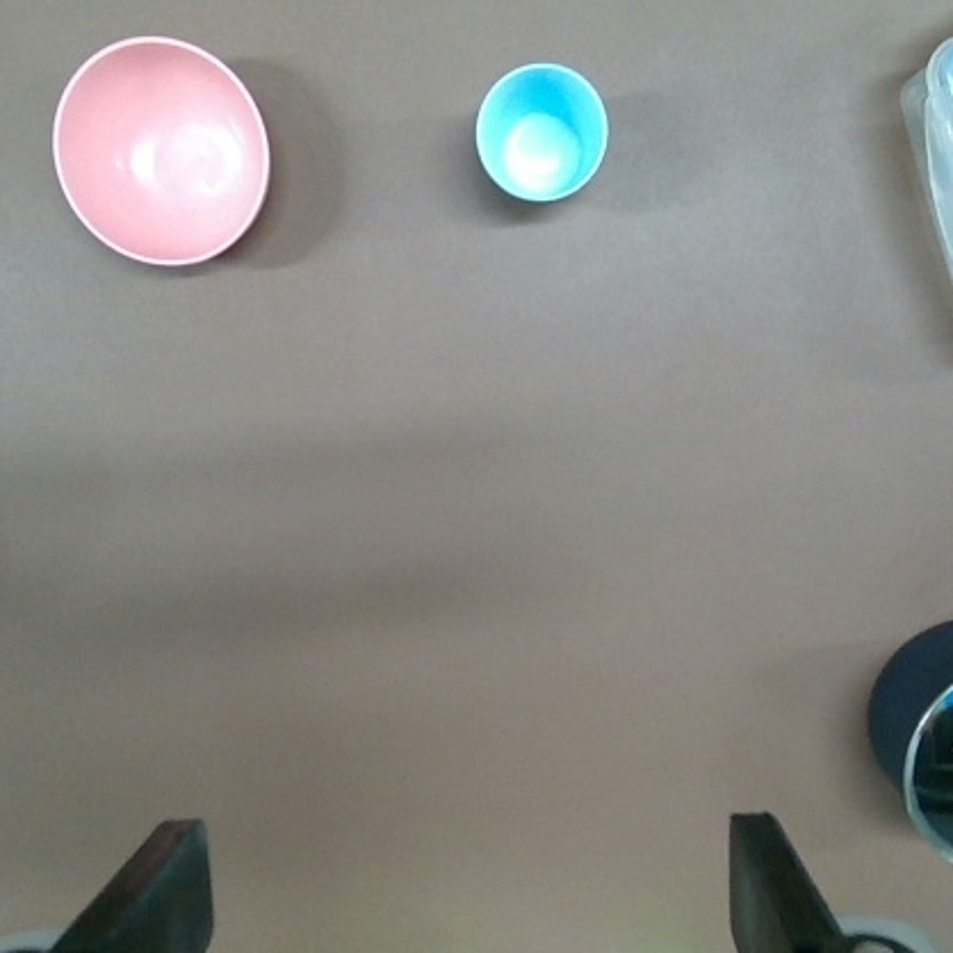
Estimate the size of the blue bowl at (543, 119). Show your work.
Real size: about 8.4 cm
Edges: (542, 64), (542, 201)
Apparent size = 201 - 64 = 137 px
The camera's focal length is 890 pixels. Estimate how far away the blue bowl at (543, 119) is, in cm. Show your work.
Distance from the camera = focal length * real size / apparent size = 890 * 8.4 / 137 = 54.6 cm
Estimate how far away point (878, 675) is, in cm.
67.6
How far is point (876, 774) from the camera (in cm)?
69.6
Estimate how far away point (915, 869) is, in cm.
71.6
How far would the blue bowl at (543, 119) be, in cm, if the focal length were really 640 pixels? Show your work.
Distance from the camera = focal length * real size / apparent size = 640 * 8.4 / 137 = 39.2 cm
